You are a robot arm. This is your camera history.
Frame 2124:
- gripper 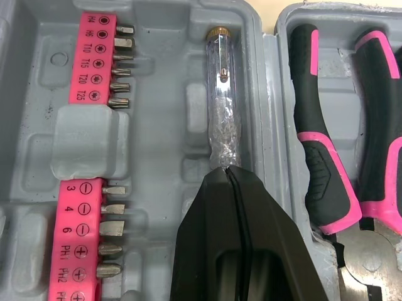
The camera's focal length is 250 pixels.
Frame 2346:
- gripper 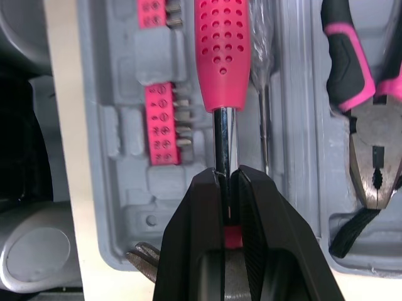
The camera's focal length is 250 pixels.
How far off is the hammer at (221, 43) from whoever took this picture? I'd say 9.8 cm.
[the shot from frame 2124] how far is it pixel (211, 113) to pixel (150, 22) Straight line: 6.0 cm.
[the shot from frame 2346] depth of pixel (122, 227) It's 15.3 cm away.
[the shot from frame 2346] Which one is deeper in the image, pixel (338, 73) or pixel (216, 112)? Pixel (338, 73) lies farther out.
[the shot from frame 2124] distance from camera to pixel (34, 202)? That's 10.4 cm.
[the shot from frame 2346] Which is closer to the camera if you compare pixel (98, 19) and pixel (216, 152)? Pixel (216, 152), by the look of it.
